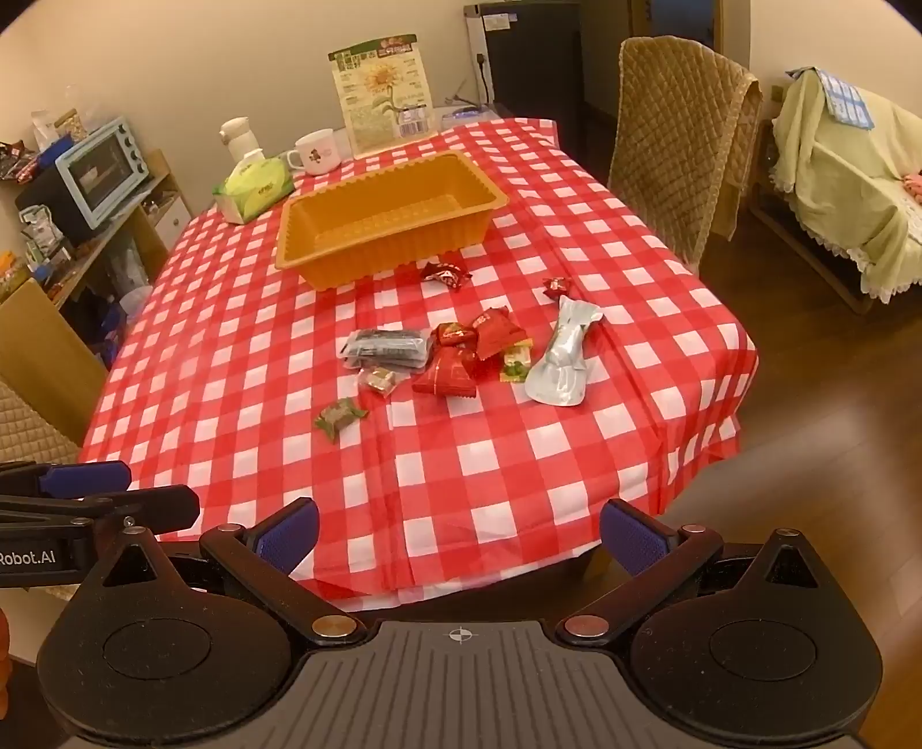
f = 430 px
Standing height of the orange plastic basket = 7 cm.
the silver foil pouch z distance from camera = 34 cm.
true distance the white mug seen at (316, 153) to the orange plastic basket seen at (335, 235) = 32 cm.
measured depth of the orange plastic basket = 59 cm.
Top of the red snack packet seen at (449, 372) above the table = 3 cm.
